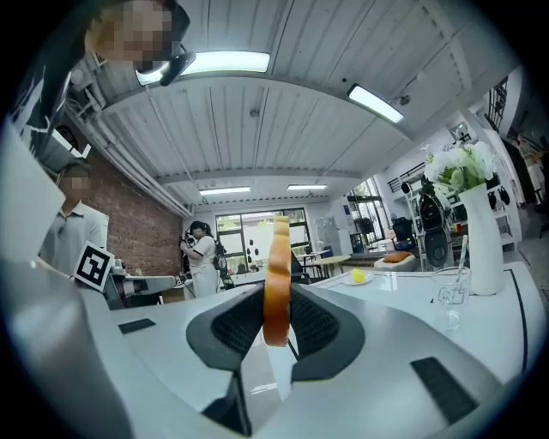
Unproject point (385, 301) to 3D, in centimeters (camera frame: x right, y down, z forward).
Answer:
(33.4, 24.6, 28.3)

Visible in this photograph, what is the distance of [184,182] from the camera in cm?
247.7

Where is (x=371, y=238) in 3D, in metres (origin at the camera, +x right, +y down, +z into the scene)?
(3.974, 0.748, 4.611)

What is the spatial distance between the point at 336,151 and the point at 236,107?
227.3 cm

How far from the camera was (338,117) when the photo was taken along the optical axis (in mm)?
1713

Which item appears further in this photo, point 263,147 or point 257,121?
point 263,147

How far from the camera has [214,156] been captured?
225.4 cm

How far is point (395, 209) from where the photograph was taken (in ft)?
13.966

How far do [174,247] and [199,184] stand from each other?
200.5cm

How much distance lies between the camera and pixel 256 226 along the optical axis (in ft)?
15.784

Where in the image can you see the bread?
[276,267]

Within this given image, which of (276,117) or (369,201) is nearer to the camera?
(276,117)

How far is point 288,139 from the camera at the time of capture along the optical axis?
215.6cm

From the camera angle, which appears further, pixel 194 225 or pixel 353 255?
pixel 353 255

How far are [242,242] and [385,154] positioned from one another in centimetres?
527.5

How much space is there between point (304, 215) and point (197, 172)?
401.3cm

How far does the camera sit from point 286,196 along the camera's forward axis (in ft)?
15.696

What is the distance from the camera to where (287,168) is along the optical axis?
3088 mm
